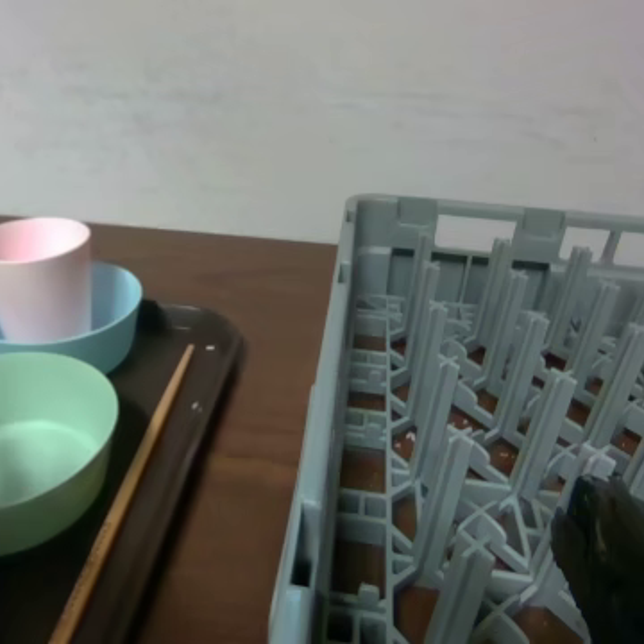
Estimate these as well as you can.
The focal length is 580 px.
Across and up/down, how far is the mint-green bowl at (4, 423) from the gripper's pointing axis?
0.155 m to the left; 0.125 m down
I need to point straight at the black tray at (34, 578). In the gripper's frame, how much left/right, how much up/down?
0.106 m to the left; 0.146 m down
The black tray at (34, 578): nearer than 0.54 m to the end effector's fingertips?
yes
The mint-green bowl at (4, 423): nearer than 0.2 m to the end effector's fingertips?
no
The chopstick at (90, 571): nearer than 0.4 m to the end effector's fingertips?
yes
